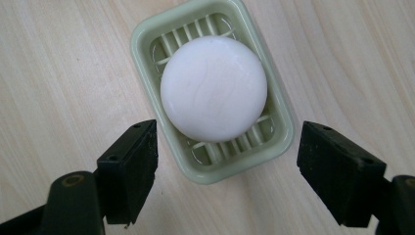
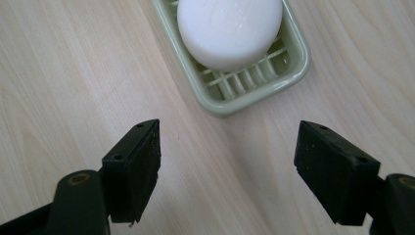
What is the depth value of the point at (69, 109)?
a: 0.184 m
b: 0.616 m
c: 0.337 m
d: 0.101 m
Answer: a: 0.184 m
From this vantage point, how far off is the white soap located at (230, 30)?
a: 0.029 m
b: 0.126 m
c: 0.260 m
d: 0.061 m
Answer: b: 0.126 m
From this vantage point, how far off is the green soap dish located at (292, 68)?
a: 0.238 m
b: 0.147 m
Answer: b: 0.147 m
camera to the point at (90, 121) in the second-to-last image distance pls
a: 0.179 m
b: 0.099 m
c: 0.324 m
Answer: a: 0.179 m
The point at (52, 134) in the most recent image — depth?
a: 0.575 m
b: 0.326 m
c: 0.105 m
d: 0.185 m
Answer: d: 0.185 m
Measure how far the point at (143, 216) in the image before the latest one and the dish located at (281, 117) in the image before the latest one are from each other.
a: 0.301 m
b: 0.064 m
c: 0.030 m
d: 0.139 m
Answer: d: 0.139 m
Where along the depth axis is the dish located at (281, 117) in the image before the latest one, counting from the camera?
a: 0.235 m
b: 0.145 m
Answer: b: 0.145 m
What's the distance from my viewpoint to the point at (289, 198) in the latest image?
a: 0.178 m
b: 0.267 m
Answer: a: 0.178 m
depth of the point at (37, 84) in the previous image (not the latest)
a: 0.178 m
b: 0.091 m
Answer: a: 0.178 m
